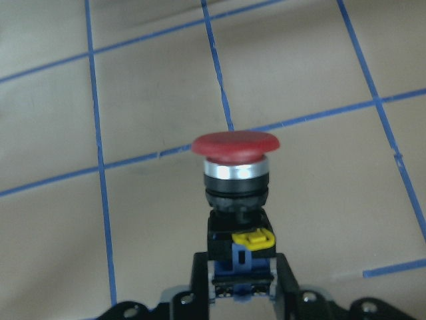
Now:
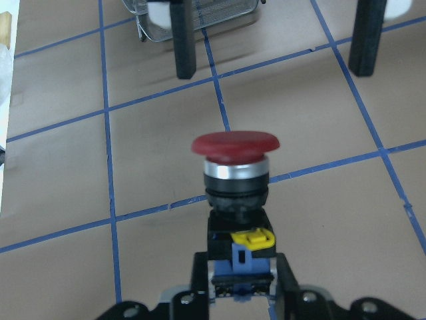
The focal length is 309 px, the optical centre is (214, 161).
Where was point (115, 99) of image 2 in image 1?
[100, 41]
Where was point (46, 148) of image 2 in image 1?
[28, 93]
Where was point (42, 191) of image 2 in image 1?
[26, 137]
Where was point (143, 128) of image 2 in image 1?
[130, 73]
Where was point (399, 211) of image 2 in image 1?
[389, 160]
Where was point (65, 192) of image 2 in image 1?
[50, 139]
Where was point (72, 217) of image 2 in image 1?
[59, 165]
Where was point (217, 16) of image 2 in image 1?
out of view
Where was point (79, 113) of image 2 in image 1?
[62, 55]
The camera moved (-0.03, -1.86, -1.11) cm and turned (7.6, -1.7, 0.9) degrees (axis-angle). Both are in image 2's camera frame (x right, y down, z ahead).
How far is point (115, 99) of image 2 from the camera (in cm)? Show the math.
Match in image 1: (100, 41)
Lens distortion: small
Without the rotation = (100, 41) rotated by (-7.6, 1.7, -0.9) degrees = (113, 89)
Parallax in y = 89 − 99 = -10 px
Pixels from centre = 89 − 161 = -72 px
Depth = (focal length × move down − pixels from centre × move ahead) / parallax = (309 × (-1.86) − (-72) × (-1.11)) / (-10) = (-574.74 − 79.92) / (-10) = -654.66 / (-10) = 65.5 cm
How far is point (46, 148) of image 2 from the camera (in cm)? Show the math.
Match in image 1: (28, 93)
Lens distortion: small
Without the rotation = (28, 93) rotated by (-7.6, 1.7, -0.9) degrees = (43, 139)
Parallax in y = 139 − 148 = -9 px, too small to triangulate
Depth ≈ 64.7 cm
